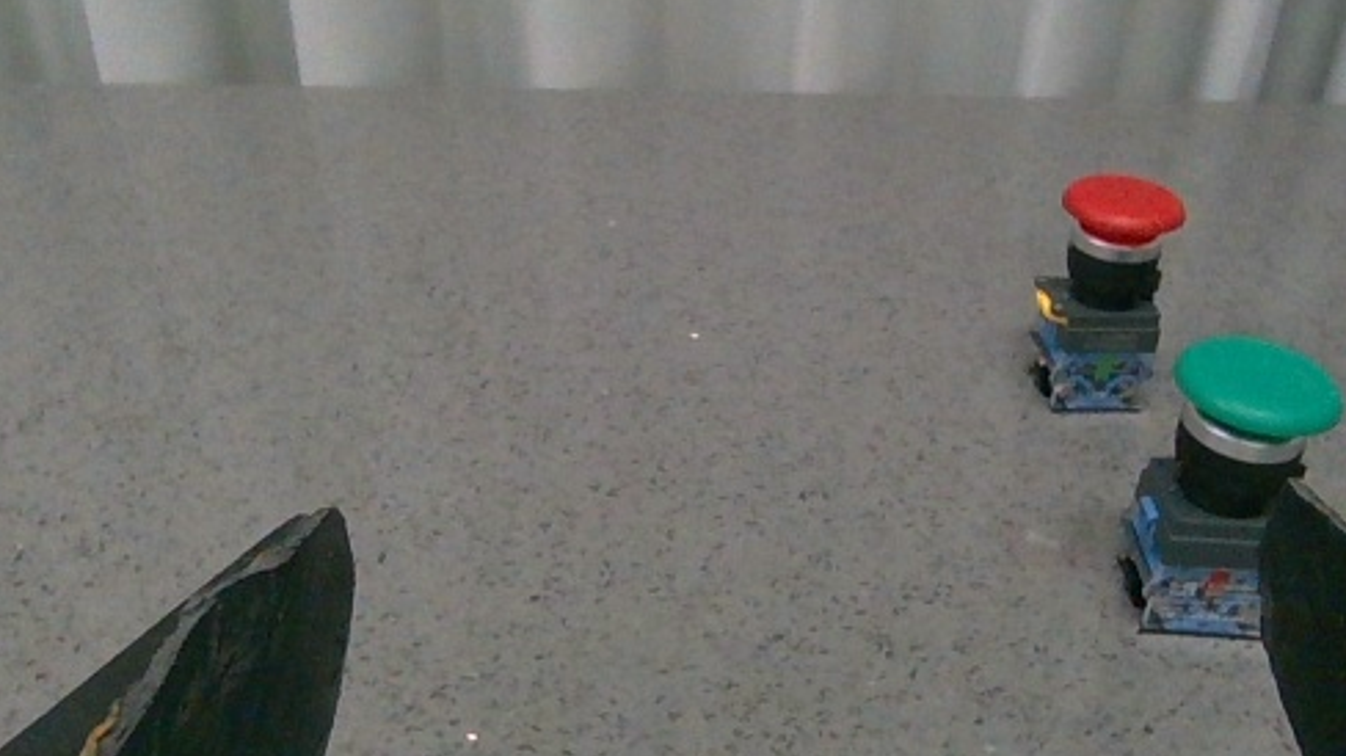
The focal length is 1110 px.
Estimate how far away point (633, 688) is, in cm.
27.7
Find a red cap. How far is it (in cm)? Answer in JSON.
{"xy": [1123, 211], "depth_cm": 35.3}
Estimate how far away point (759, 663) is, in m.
0.285
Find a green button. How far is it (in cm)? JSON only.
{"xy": [1253, 384], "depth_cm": 26.7}
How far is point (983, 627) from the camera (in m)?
0.297
